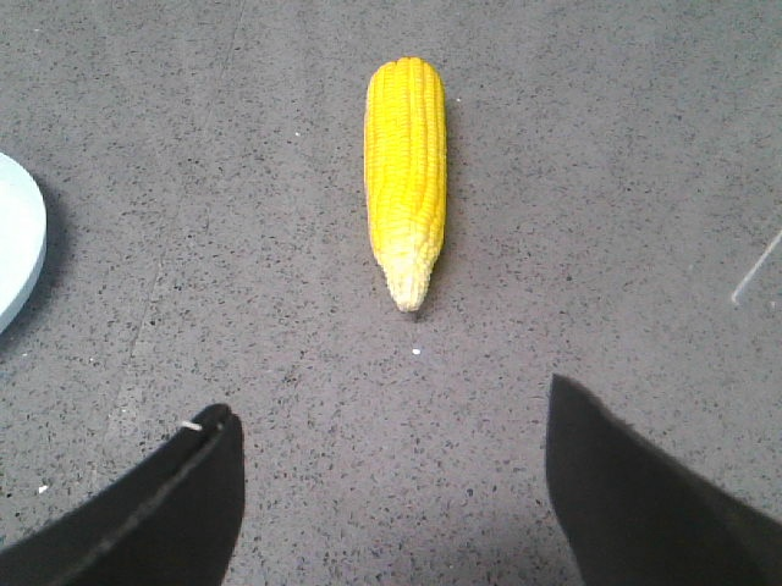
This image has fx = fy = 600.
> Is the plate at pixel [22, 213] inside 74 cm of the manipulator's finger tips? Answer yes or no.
yes
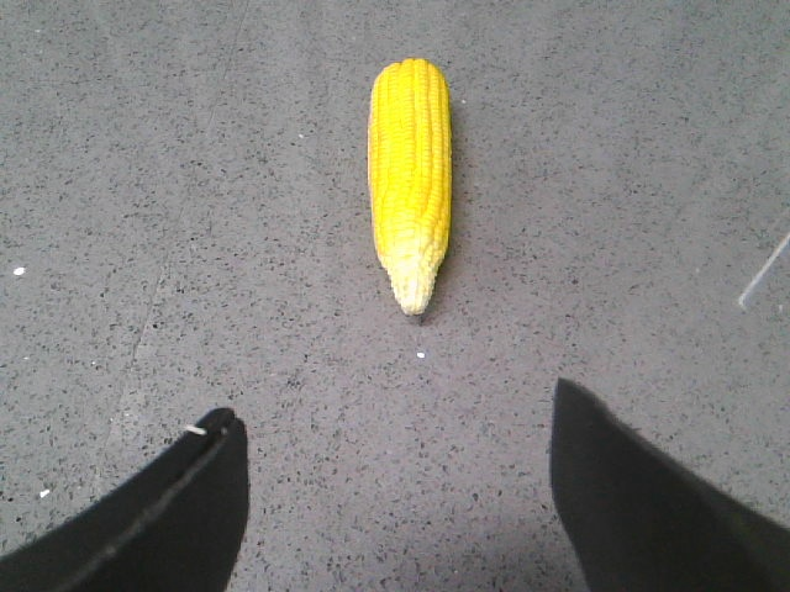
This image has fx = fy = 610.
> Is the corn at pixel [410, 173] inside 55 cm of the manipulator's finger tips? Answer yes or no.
yes
